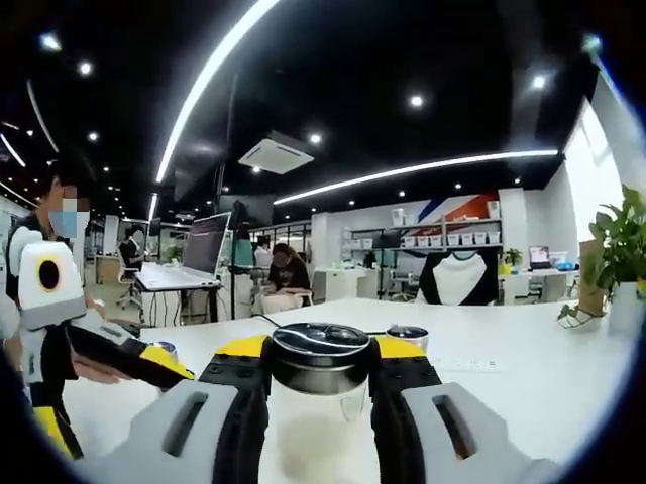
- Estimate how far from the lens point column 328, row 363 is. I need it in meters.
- 0.08 metres
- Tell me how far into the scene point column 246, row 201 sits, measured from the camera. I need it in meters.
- 2.06 metres
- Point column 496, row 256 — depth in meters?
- 0.75 metres
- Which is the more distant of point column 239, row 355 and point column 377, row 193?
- point column 377, row 193
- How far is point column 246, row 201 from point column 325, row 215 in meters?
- 3.84 metres
